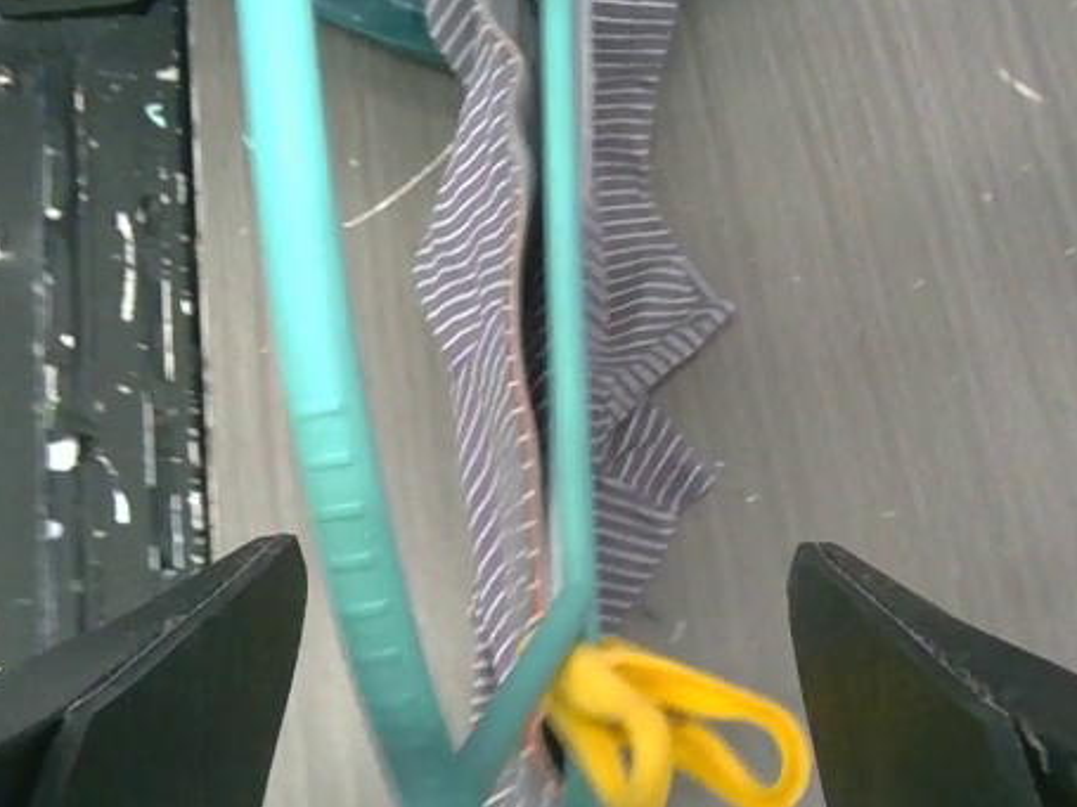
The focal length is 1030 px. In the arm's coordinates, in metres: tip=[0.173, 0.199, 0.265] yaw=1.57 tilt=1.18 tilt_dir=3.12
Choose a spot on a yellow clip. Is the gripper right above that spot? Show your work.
Yellow clip: pixel (633, 706)
Spot straight below the gripper: (509, 687)
Error right in the picture ≈ 0.014 m
Error up in the picture ≈ -0.020 m
Picture right, in the arm's axes = (cos(yaw), sin(yaw)) = (cos(1.57), sin(1.57)) = (0.001, 1.000)
Picture up, in the arm's axes = (-sin(yaw), cos(yaw)) = (-1.000, 0.001)
Move = error right · picture right + error up · picture up = 0.014 · (0.001, 1.000) + (-0.020) · (-1.000, 0.001) = (0.020, 0.014) m
Goal = tip + move = (0.173, 0.199) + (0.020, 0.014) = (0.193, 0.213) m
Distance to move = √(0.020² + 0.014²) = 0.024 m
Lined up (within 0.02 m)? 0.024 ≥ 0.02, so no
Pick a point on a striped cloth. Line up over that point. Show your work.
Striped cloth: pixel (659, 311)
Spot straight below the gripper: (509, 687)
Error right in the picture ≈ 0.059 m
Error up in the picture ≈ 0.152 m
Picture right, in the arm's axes = (cos(yaw), sin(yaw)) = (cos(1.57), sin(1.57)) = (0.001, 1.000)
Picture up, in the arm's axes = (-sin(yaw), cos(yaw)) = (-1.000, 0.001)
Move = error right · picture right + error up · picture up = 0.059 · (0.001, 1.000) + 0.152 · (-1.000, 0.001) = (-0.152, 0.059) m
Goal = tip + move = (0.173, 0.199) + (-0.152, 0.059) = (0.021, 0.258) m
Distance to move = √((-0.152)² + 0.059²) = 0.163 m
Lined up before the move (within 0.02 m)? 0.163 ≥ 0.02, so no
